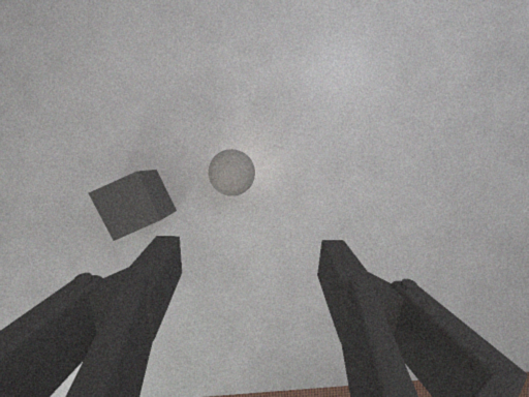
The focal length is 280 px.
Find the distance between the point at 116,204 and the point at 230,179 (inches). 5.2
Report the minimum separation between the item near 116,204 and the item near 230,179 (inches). 2.5
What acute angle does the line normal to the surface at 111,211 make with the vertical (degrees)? 0
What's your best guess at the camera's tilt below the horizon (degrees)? 82
